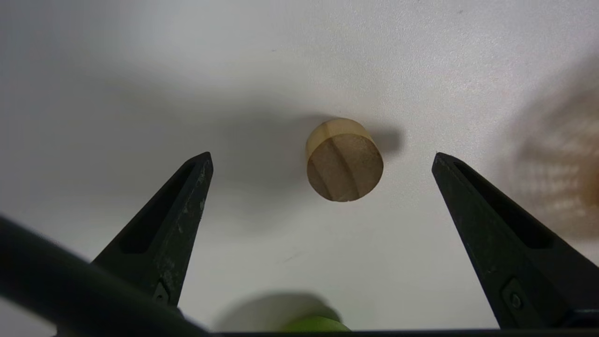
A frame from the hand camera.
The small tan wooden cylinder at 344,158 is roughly 3.1 centimetres across.
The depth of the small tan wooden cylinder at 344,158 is 12.5 centimetres.
